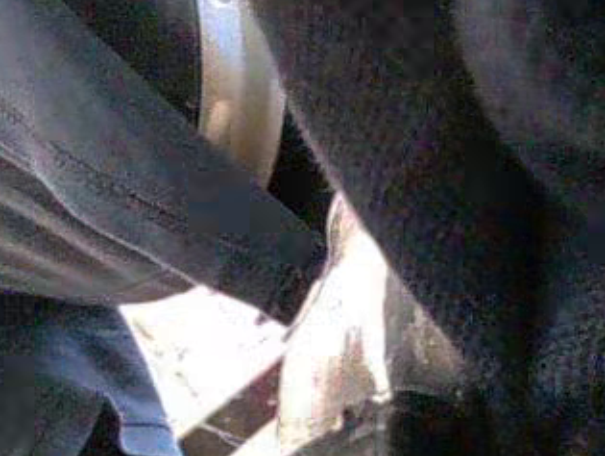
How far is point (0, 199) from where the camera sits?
0.358 meters

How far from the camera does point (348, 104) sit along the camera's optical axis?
0.062 metres

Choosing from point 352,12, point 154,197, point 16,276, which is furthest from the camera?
point 16,276

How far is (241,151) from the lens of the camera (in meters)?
0.323

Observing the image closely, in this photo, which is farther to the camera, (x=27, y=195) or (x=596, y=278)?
(x=27, y=195)

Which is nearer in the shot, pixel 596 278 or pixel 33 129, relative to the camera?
pixel 596 278

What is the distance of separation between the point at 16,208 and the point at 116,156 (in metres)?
0.097

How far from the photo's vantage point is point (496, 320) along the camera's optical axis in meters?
0.063

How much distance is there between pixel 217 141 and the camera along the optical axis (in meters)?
0.322

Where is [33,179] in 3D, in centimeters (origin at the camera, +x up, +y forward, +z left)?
(2.1, 34.8, 11.3)

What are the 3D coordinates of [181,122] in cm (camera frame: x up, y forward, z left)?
(4.0, 30.0, 4.5)

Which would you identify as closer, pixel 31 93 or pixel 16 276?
pixel 31 93

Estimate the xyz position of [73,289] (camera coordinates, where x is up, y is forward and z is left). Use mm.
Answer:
(-32, 421, 117)

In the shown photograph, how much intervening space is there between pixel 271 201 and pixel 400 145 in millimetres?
239

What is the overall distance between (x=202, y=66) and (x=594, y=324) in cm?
26.8

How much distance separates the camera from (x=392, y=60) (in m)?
0.060

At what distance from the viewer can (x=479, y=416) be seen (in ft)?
0.212

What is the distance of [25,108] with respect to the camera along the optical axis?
0.292 meters

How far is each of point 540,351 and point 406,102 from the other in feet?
0.077

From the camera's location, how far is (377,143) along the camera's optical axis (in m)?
0.062

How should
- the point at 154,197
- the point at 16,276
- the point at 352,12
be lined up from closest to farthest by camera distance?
the point at 352,12 → the point at 154,197 → the point at 16,276

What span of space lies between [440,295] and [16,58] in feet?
0.852
